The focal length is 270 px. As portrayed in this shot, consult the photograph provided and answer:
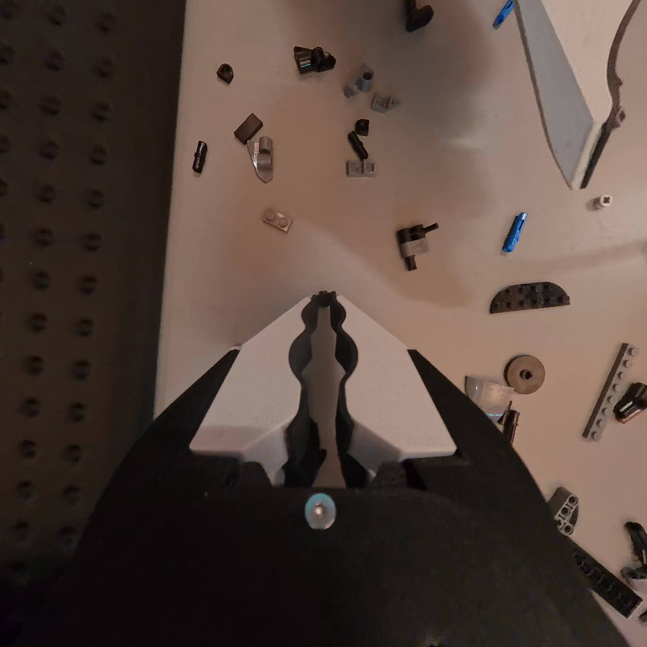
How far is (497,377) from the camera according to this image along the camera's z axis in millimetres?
169

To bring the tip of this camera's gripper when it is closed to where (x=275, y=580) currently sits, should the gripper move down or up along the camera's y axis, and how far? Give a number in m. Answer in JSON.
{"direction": "down", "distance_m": 0.054}

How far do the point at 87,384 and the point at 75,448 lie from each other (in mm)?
34

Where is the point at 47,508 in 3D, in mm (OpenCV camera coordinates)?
(-143, 96, 140)

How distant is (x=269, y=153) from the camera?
0.156 metres

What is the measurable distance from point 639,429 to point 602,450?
0.091 feet

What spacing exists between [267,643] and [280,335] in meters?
0.075

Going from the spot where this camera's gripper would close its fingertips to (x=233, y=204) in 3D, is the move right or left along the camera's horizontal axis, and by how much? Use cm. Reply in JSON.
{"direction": "left", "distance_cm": 5.4}

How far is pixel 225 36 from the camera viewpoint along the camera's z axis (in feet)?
0.513

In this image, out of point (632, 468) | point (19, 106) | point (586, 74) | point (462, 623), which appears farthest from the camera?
point (632, 468)

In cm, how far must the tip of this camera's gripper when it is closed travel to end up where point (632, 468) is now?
22.4

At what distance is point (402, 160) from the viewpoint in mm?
163

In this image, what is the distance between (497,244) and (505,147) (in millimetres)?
58

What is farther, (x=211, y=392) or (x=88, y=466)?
(x=88, y=466)

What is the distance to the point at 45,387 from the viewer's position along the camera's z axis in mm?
139

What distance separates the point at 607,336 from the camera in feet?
0.557

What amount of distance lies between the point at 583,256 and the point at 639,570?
20.1 cm

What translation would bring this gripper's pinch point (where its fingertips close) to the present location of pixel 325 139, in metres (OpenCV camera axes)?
(0.001, -0.094, 0.008)

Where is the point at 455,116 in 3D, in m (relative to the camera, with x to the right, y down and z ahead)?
(0.079, -0.124, 0.163)

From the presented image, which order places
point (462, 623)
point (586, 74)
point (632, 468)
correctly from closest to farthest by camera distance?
point (462, 623) < point (586, 74) < point (632, 468)

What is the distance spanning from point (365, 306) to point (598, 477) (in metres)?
0.184

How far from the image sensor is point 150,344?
0.155 metres

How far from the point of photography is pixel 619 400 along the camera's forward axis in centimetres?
17.0

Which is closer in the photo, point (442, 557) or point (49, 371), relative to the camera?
point (442, 557)

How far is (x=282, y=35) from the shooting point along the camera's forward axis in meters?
0.158

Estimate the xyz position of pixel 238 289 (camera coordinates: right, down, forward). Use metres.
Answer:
(-0.051, -0.020, 0.162)

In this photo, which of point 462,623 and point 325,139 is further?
point 325,139
